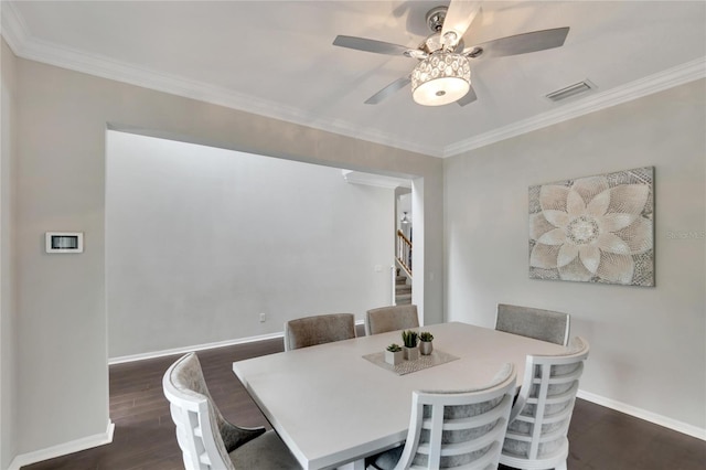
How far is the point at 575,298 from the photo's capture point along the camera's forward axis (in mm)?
3102

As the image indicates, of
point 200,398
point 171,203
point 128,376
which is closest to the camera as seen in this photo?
point 200,398

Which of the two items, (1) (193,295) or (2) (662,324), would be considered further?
(1) (193,295)

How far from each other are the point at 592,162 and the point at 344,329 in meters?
2.76

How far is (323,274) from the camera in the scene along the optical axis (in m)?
5.65

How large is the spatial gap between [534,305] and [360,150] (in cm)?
253

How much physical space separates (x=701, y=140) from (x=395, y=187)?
4437 millimetres

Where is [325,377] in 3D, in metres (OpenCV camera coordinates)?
(-0.13, 0.71, 1.60)

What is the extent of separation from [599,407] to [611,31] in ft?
9.77

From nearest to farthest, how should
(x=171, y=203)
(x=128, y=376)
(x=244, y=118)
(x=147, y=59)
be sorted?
(x=147, y=59) → (x=244, y=118) → (x=128, y=376) → (x=171, y=203)

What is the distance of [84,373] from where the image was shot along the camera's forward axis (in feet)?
7.52

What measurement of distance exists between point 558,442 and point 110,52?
365 centimetres

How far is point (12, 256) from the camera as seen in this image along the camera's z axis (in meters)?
2.04

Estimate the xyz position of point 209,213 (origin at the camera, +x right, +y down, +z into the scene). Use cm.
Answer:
(-208, -31, 462)

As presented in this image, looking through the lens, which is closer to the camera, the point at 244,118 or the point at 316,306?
the point at 244,118

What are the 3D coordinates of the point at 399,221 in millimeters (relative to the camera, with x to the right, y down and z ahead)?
(1503, -442, 10281)

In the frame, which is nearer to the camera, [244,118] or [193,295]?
[244,118]

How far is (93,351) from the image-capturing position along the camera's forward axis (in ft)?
7.63

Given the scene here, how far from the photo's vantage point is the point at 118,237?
4.02 m

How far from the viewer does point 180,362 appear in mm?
1358

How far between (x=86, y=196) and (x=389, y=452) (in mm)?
2598

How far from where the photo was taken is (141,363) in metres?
3.96

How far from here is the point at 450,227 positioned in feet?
14.3
